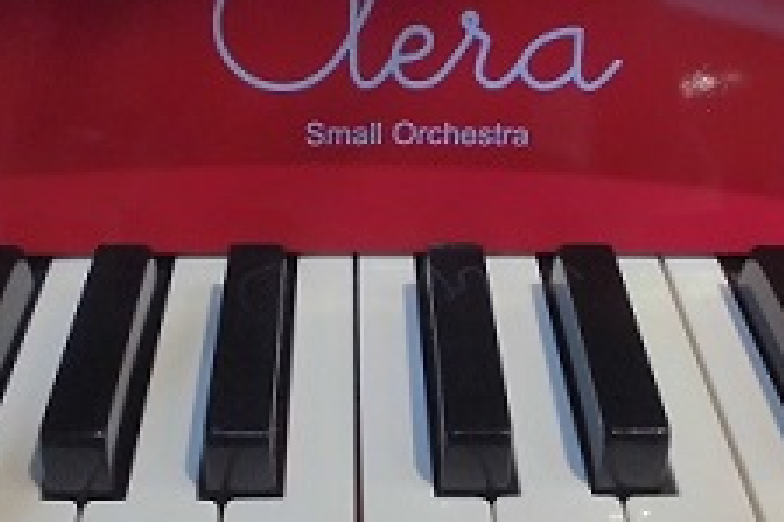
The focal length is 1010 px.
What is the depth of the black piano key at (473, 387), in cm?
20.3
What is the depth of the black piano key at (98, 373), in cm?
20.1
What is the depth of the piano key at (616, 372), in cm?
20.4
